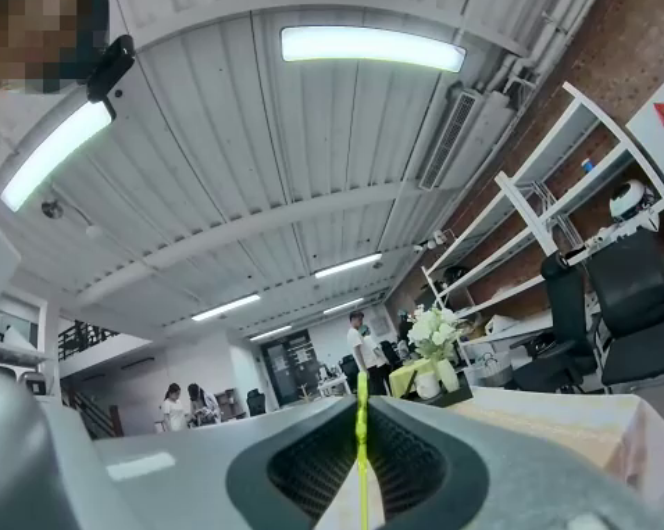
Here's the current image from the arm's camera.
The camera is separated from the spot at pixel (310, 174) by 85.9 inches.
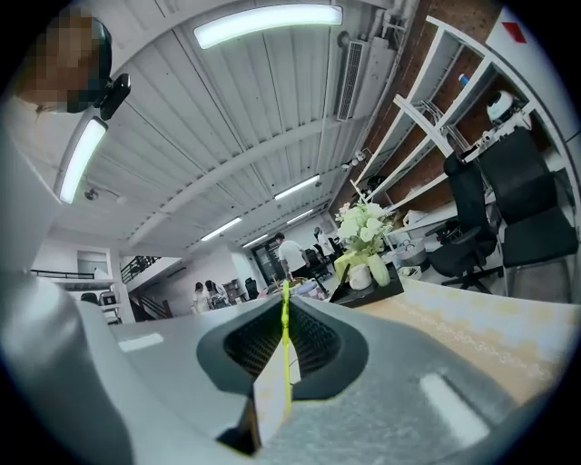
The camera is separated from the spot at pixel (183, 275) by 160.9 inches.
